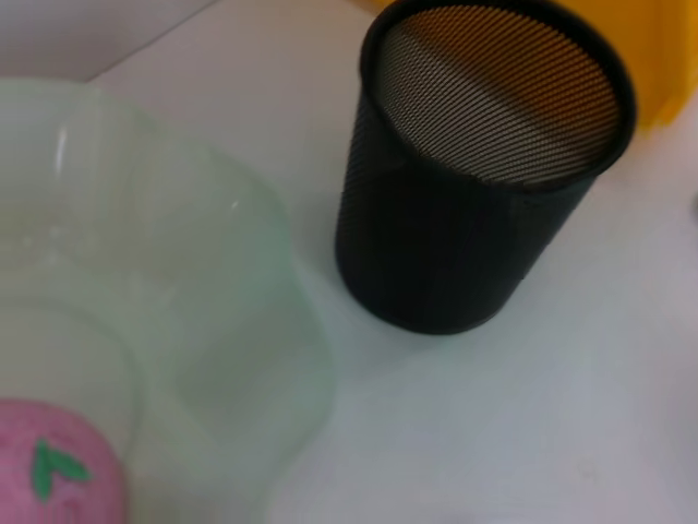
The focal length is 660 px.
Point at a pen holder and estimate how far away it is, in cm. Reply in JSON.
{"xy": [480, 198], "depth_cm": 18.6}
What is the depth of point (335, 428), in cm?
24.8
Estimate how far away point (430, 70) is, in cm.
23.5
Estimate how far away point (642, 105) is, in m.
0.28
